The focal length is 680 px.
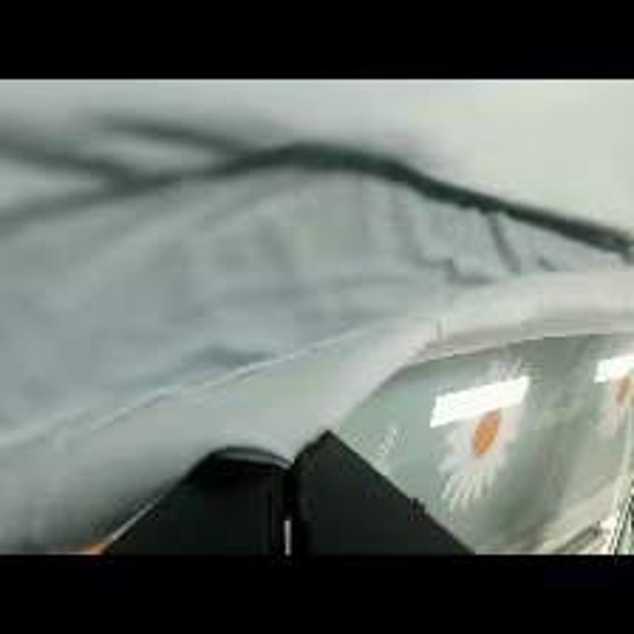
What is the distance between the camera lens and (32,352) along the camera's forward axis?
0.225 m

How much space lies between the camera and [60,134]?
209 millimetres

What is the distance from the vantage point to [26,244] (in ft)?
0.705

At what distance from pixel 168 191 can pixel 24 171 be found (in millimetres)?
54

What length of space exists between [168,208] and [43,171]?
5.0 cm

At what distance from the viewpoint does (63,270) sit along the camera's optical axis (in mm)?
226

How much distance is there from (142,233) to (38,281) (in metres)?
0.042

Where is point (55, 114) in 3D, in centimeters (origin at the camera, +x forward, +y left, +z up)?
(20.6, 7.3, 6.5)

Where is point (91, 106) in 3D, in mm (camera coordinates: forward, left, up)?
(212, 63, 69)

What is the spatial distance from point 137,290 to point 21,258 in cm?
4.5

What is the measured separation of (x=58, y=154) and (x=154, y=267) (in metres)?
0.055

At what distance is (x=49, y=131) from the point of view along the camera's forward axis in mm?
206

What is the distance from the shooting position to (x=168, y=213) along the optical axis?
9.82 inches

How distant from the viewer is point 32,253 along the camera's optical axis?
0.711 feet

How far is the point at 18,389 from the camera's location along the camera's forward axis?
0.224m

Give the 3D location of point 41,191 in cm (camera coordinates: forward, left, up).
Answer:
(21.2, 7.9, 4.3)

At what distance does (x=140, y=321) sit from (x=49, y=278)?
0.130 ft

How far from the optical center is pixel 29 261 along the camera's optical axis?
0.217 m
